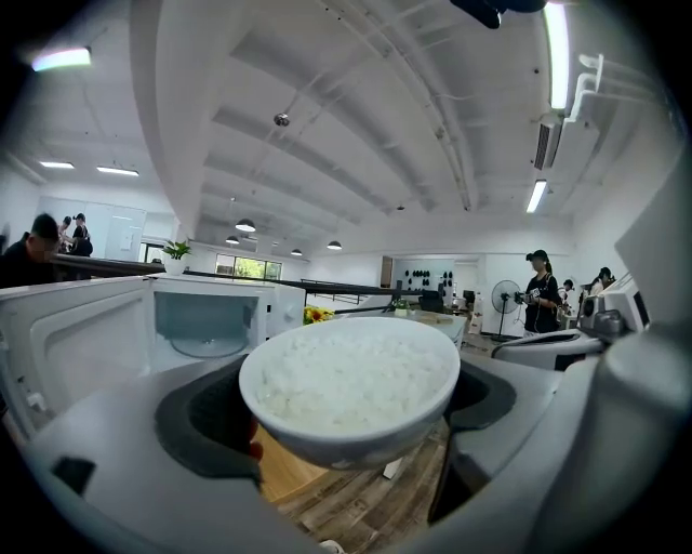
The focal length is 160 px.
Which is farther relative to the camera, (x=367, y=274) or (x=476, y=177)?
(x=367, y=274)

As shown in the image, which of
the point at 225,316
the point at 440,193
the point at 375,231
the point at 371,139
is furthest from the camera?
the point at 375,231

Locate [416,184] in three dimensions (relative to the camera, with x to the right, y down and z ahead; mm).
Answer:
(1774, -2325, 3582)

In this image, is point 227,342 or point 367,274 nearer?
point 227,342

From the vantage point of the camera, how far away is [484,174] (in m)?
2.45

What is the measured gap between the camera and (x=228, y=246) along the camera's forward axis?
552.8 cm

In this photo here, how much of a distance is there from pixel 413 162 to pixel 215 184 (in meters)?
5.14

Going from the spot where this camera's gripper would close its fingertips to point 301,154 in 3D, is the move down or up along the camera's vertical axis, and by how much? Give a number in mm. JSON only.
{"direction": "up", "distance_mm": 2696}

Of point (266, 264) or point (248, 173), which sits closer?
point (248, 173)

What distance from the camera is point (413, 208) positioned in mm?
4804

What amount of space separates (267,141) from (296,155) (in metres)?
0.67

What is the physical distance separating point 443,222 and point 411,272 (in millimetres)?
2464

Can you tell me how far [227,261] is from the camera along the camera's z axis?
5583 millimetres

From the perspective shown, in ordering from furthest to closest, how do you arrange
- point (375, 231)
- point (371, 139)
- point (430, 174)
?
point (375, 231) → point (430, 174) → point (371, 139)

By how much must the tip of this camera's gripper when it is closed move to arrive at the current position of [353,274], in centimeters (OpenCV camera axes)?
(28.6, -18.8, 625.6)

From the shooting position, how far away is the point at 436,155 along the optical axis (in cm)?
250.4

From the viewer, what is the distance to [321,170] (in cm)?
338.7

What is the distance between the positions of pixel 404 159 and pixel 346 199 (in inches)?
92.50

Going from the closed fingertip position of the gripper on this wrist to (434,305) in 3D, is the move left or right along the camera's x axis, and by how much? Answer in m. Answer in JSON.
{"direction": "right", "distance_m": 1.597}

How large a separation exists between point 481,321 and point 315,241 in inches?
266.14

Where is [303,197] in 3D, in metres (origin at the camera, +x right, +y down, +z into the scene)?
(-1.273, -2.430, 4.595)

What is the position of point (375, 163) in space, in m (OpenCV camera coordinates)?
(0.669, -2.522, 3.180)

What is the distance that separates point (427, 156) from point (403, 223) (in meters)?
2.71

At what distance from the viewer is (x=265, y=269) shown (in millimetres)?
6335

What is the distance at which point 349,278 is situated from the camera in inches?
251.61

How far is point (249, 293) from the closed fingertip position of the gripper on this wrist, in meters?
0.42

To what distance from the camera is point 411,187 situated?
3.60 metres
